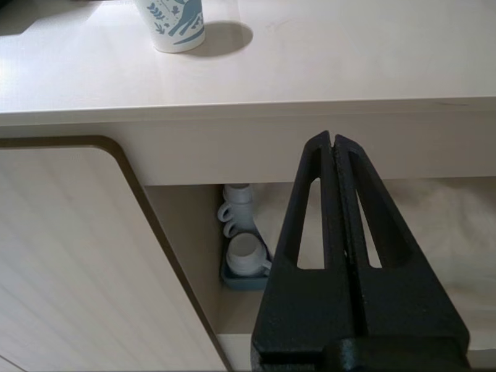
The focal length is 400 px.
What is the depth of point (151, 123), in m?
0.344
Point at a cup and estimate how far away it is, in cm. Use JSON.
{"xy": [249, 263], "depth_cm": 70.2}
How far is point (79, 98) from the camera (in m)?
0.345
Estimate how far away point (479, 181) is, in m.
0.616
